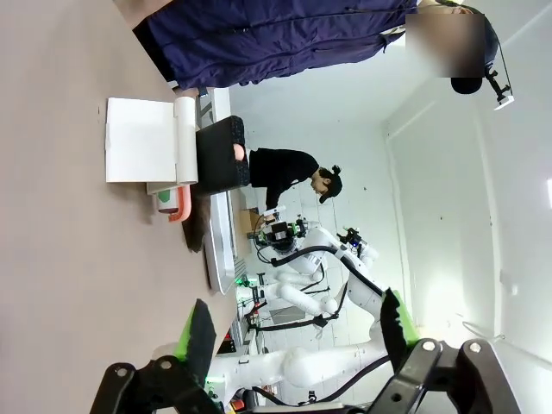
camera range to the spot at column 109, row 216 (feet):
1
camera range to the spot at column 511, row 347 (feet):
6
camera range to the spot at column 436, row 252 (feet):
10
camera range to the spot at column 389, row 152 (feet):
14
camera range to the spot at column 462, row 113 (feet):
8
line length the spot at column 462, row 113 to the spot at column 436, row 252 (feet):
5
nearest pick (the spot at column 59, row 345, the spot at column 109, row 393):
spot at column 109, row 393
